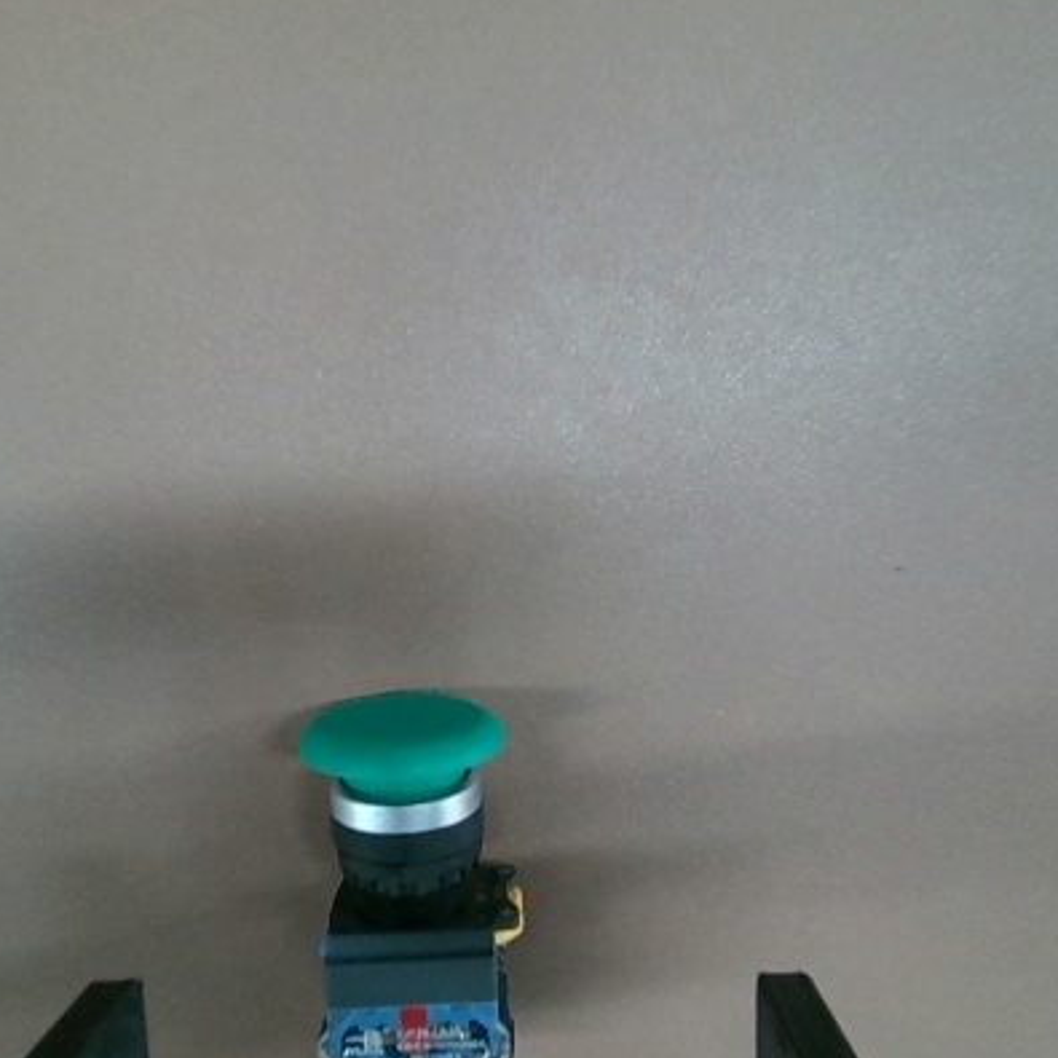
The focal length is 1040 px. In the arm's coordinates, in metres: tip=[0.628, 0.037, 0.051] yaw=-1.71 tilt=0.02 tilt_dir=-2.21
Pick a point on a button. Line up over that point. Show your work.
Button: at (419, 968)
Going straight down, the gripper lands at: (458, 912)
Gap right in the picture ≈ -0.008 m
Gap up in the picture ≈ -0.009 m
Picture right, in the arm's axes = (cos(yaw), sin(yaw)) = (cos(-1.71), sin(-1.71)) = (-0.139, -0.990)
Picture up, in the arm's axes = (-sin(yaw), cos(yaw)) = (0.990, -0.139)
Move = gap right * picture right + gap up * picture up = -0.008 * (-0.139, -0.990) + (-0.009) * (0.990, -0.139) = (-0.008, 0.009) m
Target = tip + move = (0.628, 0.037) + (-0.008, 0.009) = (0.620, 0.046) m
Distance to move = sqrt((-0.008)^2 + 0.009^2) = 0.012 m
Lined up to begin with (within 0.02 m)? 0.012 < 0.02, so yes
